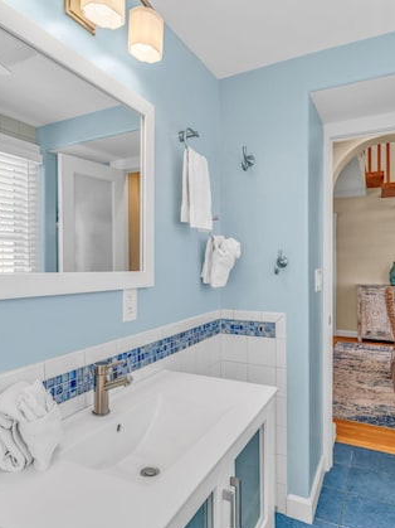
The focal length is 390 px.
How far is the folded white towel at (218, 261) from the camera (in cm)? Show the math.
Edge pixels: (224, 236), (215, 288)
True size ≈ 27.0 cm
Size in pixels = √((224 − 215)² + (288 − 236)²) = 53 px
Distance from the camera = focal length × true size / size in pixels = 390 × 27.0 / 53 = 198.7 cm
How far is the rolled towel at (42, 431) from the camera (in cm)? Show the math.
Edge pixels: (24, 387), (54, 454)
True size ≈ 17.4 cm
Size in pixels = √((54 − 24)² + (454 − 387)²) = 73 px
Distance from the camera = focal length × true size / size in pixels = 390 × 17.4 / 73 = 93.0 cm
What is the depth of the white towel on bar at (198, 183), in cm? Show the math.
Edge pixels: (196, 151), (196, 229)
True size ≈ 35.4 cm
Size in pixels = 229 − 151 = 78 px
Distance from the camera = focal length × true size / size in pixels = 390 × 35.4 / 78 = 177.0 cm
